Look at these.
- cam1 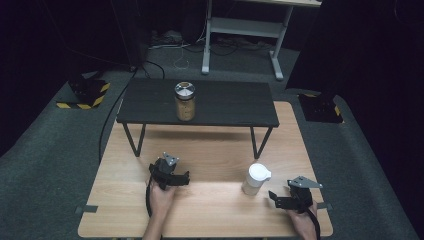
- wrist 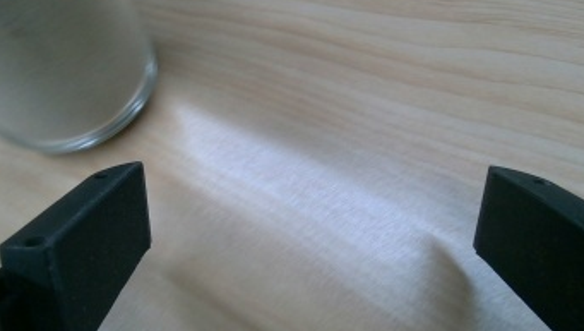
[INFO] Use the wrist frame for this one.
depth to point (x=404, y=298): 13 centimetres
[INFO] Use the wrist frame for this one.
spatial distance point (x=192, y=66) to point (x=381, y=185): 11 centimetres
